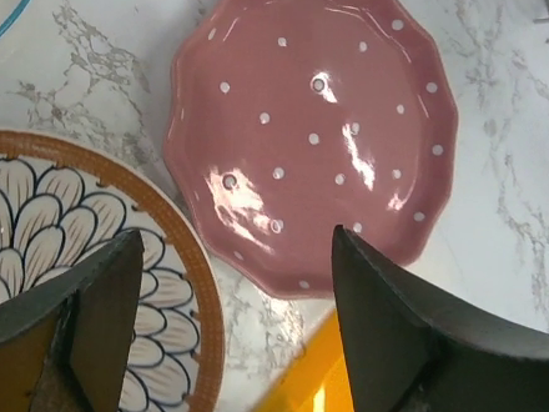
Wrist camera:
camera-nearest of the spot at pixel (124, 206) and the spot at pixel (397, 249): The spot at pixel (124, 206)
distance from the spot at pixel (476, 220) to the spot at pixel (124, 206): 26.2 cm
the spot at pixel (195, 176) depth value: 26.5 cm
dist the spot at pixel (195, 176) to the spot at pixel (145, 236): 4.3 cm
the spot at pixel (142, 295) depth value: 25.4 cm
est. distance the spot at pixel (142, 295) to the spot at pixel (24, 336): 18.9 cm
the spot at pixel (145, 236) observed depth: 24.4 cm
